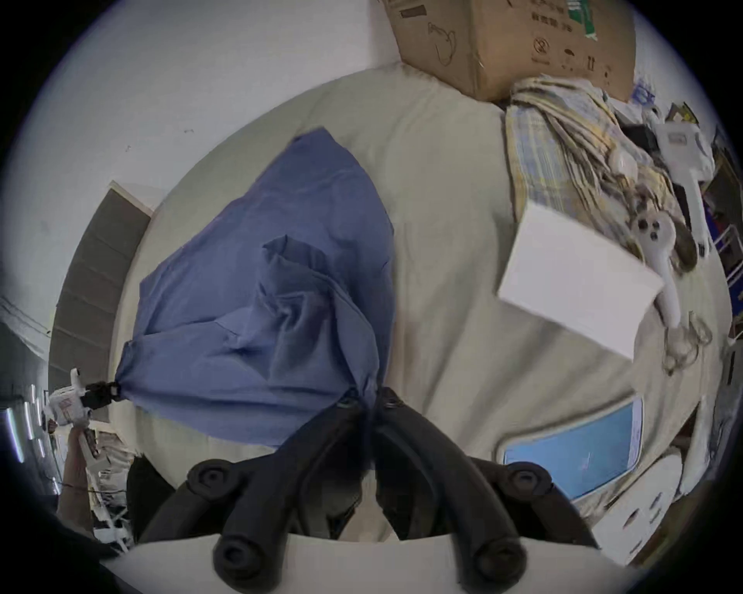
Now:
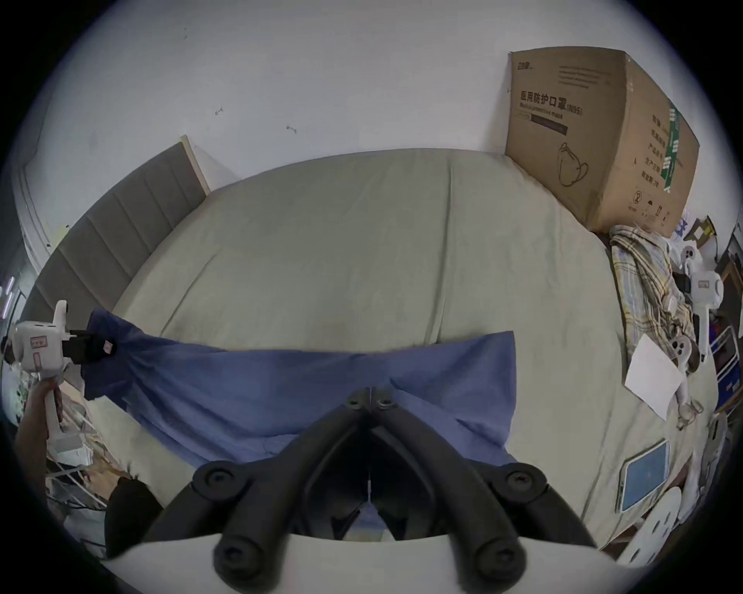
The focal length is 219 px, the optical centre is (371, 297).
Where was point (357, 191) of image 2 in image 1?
[230, 166]
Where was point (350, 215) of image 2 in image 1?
[217, 193]
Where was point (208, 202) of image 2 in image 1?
[152, 221]
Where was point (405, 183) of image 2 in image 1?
[268, 137]
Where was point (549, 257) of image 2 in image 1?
[384, 146]
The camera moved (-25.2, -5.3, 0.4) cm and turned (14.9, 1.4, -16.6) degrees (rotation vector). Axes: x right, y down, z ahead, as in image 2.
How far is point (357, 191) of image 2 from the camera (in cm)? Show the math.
Match in image 1: (230, 166)
Lens distortion: too large to triangulate
Estimated depth: about 50.9 cm
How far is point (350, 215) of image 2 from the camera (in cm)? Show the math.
Match in image 1: (217, 193)
Lens distortion: too large to triangulate
Estimated depth: about 43.3 cm
